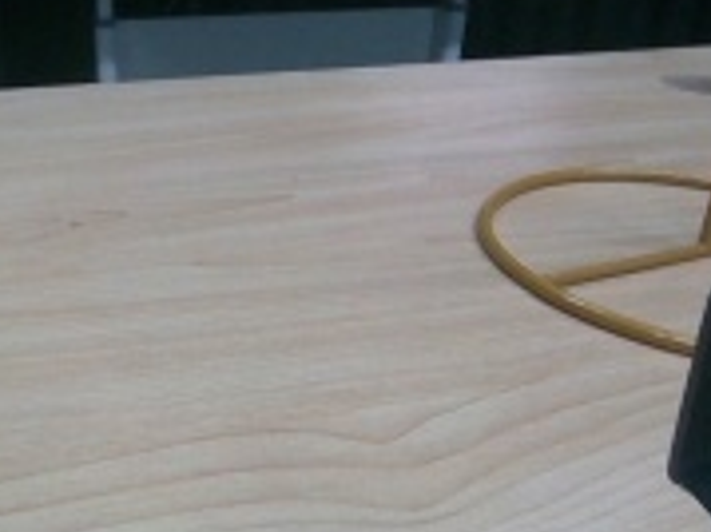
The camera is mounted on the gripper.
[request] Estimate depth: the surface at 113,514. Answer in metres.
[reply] Roughly 0.19m.
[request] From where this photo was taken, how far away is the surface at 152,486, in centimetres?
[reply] Roughly 20cm.
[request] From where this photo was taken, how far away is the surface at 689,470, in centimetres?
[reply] Roughly 10cm.
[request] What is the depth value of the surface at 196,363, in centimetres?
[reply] Roughly 25cm.
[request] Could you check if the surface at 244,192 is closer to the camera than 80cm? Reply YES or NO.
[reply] YES.
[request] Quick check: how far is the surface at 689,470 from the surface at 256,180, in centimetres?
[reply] Roughly 31cm.
